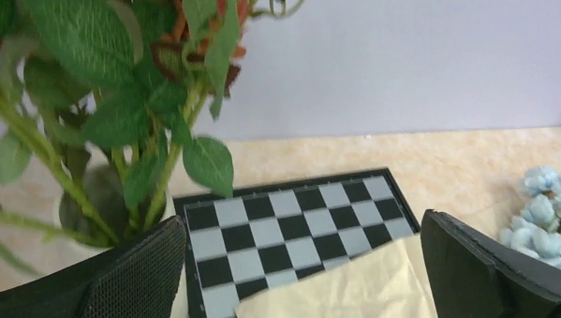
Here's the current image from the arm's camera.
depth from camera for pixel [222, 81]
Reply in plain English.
Approximately 19 centimetres.
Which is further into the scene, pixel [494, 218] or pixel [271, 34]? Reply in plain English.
Pixel [494, 218], it's more distant.
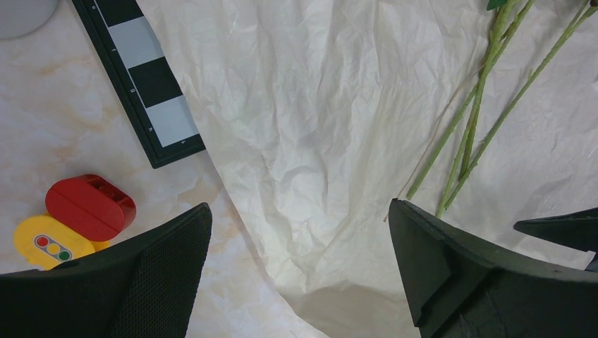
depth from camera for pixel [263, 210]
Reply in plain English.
Approximately 30 centimetres.
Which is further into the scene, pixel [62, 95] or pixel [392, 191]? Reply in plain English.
Pixel [392, 191], it's more distant.
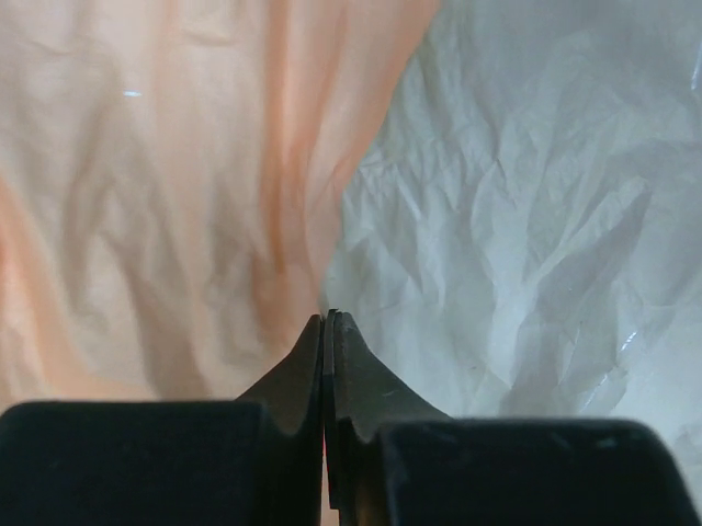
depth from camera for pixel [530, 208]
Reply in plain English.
Approximately 15 centimetres.
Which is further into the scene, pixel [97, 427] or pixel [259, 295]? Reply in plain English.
Pixel [259, 295], it's more distant.
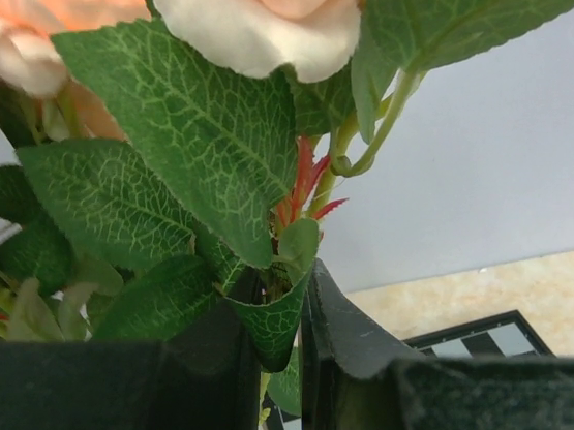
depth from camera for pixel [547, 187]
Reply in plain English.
Approximately 53 centimetres.
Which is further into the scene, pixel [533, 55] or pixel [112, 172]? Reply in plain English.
Pixel [533, 55], it's more distant.
